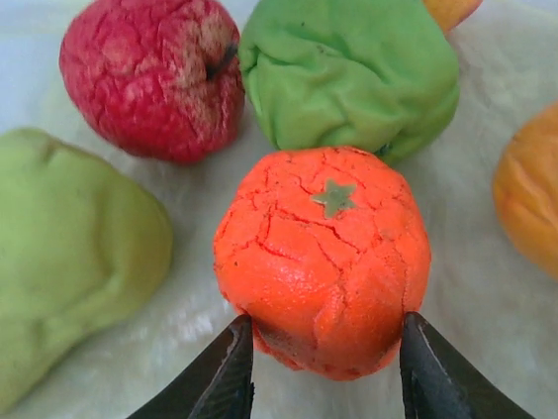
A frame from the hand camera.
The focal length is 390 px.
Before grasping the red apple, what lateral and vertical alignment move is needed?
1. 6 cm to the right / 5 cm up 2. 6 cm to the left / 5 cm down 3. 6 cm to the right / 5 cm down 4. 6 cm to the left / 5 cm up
4. 6 cm to the left / 5 cm up
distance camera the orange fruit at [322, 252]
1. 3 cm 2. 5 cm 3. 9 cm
3. 9 cm
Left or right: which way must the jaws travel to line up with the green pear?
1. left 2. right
1. left
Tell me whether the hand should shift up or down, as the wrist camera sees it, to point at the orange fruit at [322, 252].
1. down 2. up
2. up
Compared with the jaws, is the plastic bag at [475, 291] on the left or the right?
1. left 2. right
2. right
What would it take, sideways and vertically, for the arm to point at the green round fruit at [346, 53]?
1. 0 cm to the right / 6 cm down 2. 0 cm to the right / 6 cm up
2. 0 cm to the right / 6 cm up
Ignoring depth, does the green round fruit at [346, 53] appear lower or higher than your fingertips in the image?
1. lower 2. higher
2. higher
